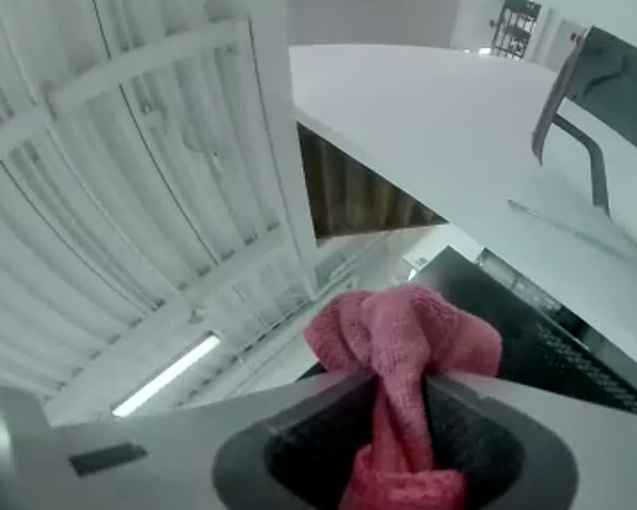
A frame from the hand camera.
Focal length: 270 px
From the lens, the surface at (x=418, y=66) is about 214 cm away.
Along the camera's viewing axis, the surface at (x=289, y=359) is 354 cm out.
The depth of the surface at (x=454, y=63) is 229 cm.
